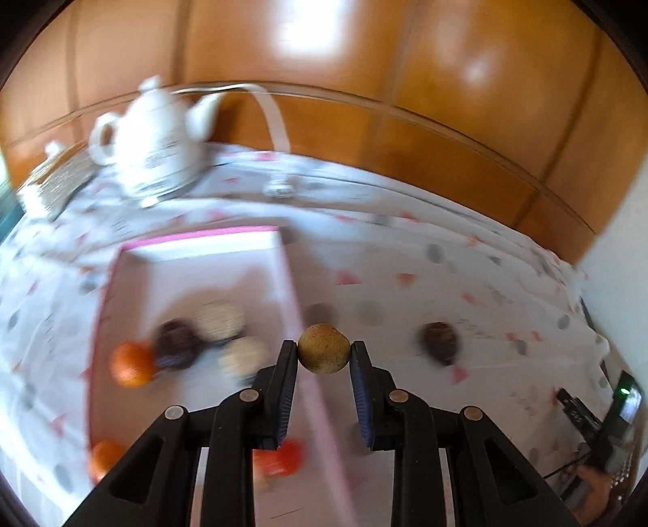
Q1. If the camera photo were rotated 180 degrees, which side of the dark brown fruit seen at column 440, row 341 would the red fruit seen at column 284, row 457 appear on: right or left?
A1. Right

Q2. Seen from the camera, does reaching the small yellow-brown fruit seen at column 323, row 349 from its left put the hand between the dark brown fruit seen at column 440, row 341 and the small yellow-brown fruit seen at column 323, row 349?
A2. No

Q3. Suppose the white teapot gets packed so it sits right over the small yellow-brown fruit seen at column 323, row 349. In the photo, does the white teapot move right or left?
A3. Right

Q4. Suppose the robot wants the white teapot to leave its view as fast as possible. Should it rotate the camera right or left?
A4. Right

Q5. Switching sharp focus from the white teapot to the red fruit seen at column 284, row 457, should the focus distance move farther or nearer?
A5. Nearer

